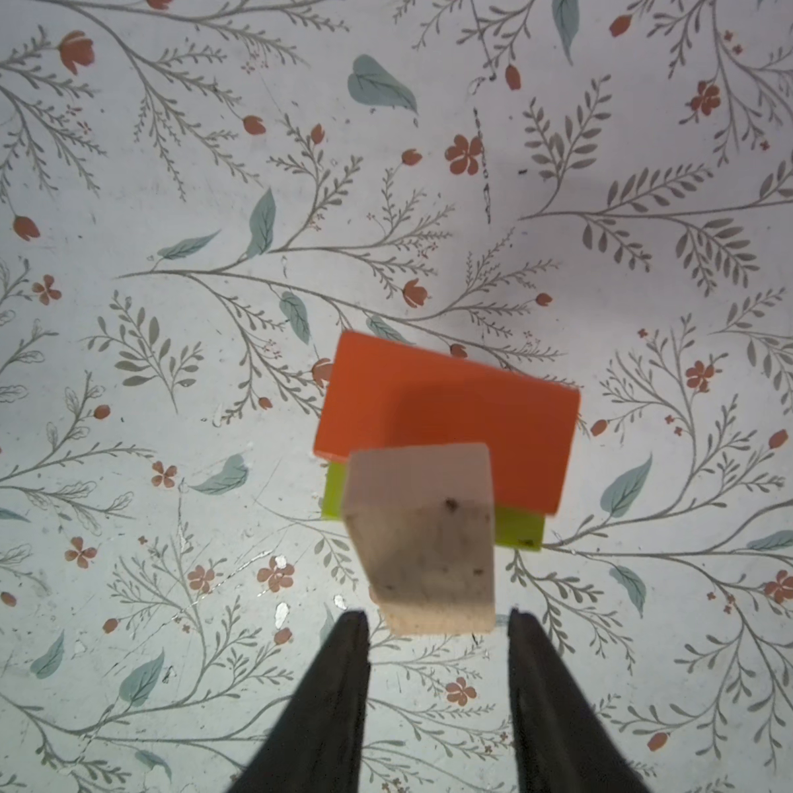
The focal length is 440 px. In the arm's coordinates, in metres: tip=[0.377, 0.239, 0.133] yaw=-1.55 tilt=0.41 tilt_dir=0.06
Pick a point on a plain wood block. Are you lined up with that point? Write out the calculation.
Plain wood block: at (436, 599)
Spot straight below the gripper: (433, 638)
Error right in the picture ≈ 0.001 m
Error up in the picture ≈ 0.010 m
Picture right, in the arm's axes = (cos(yaw), sin(yaw)) = (cos(-1.55), sin(-1.55)) = (0.021, -1.000)
Picture up, in the arm's axes = (-sin(yaw), cos(yaw)) = (1.000, 0.021)
Move = error right × picture right + error up × picture up = 0.001 × (0.021, -1.000) + 0.010 × (1.000, 0.021) = (0.010, -0.001) m
New position = tip + move = (0.377, 0.239) + (0.010, -0.001) = (0.387, 0.238) m
Distance to move = √(0.010² + (-0.001)²) = 0.010 m
Lined up (within 0.02 m)? 0.010 < 0.02, so yes
